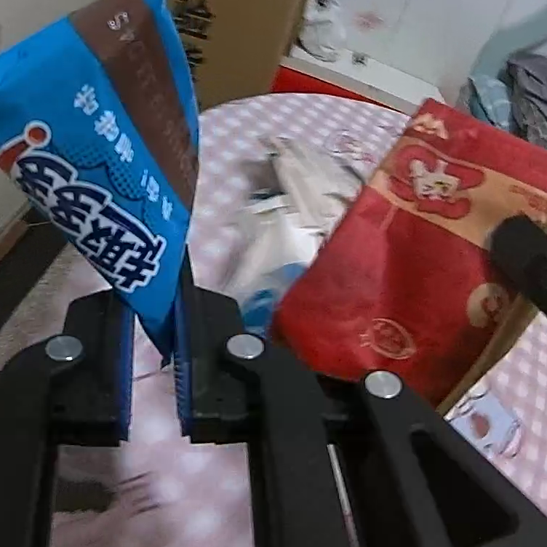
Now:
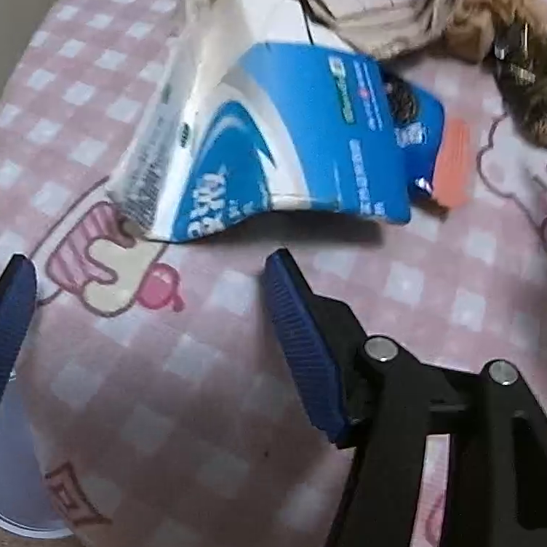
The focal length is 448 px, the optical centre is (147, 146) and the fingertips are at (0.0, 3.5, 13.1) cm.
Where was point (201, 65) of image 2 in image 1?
[255, 263]
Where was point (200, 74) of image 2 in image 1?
[246, 265]
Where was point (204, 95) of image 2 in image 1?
[249, 280]
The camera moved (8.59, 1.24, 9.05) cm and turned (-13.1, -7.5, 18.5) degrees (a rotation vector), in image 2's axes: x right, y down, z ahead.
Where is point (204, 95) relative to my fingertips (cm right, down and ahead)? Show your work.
In image 1: (249, 280)
Lens distortion: too large to triangulate
Depth ~ 14.4 cm
Right of the camera = (x - centre x) * depth / focal length = (204 - 147) * 14.4 / 448 = 1.8 cm
Down from the camera = (y - centre y) * depth / focal length = (95 - 146) * 14.4 / 448 = -1.6 cm
Offset = (right, down, depth) - fingertips = (1.8, -1.6, 14.4) - (0.0, 3.5, 13.1) = (1.8, -5.1, 1.3) cm
If I closed now, would that point be between the fingertips? no
